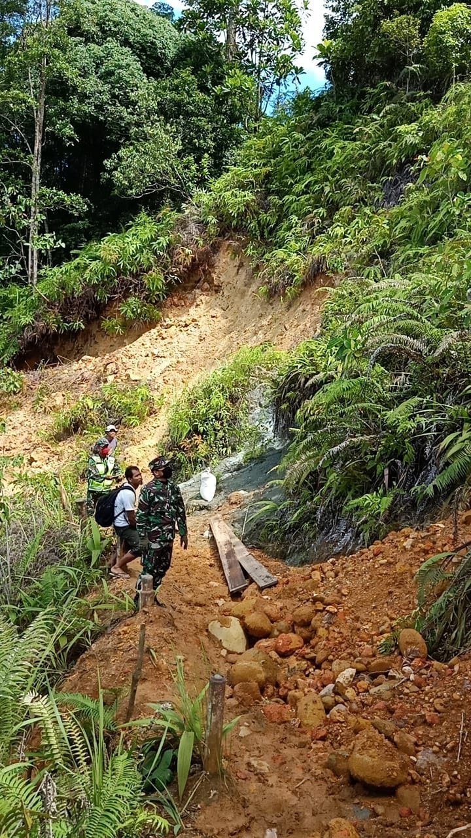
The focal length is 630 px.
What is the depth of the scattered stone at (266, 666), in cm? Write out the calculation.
Edge pixels: (244, 653), (279, 682)
True span ≈ 32.9 cm
Span in the image = √((279 − 244)² + (682 − 653)²) = 45 px
Distance from the camera = focal length × true span ÷ span in the image = 630 × 32.9 ÷ 45 = 460.6 cm
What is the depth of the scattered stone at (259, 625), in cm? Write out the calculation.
Edge pixels: (243, 625), (272, 625)
True span ≈ 23.0 cm
Span in the image = 272 − 243 = 29 px
Distance from the camera = focal length × true span ÷ span in the image = 630 × 23.0 ÷ 29 = 499.7 cm
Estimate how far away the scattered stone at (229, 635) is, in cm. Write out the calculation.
Edge pixels: (208, 632), (244, 632)
True span ≈ 28.7 cm
Span in the image = 244 − 208 = 36 px
Distance from the camera = focal length × true span ÷ span in the image = 630 × 28.7 ÷ 36 = 502.2 cm
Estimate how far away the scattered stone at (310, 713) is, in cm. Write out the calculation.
Edge pixels: (311, 692), (311, 730)
True span ≈ 23.7 cm
Span in the image = 730 − 692 = 38 px
Distance from the camera = focal length × true span ÷ span in the image = 630 × 23.7 ÷ 38 = 392.9 cm
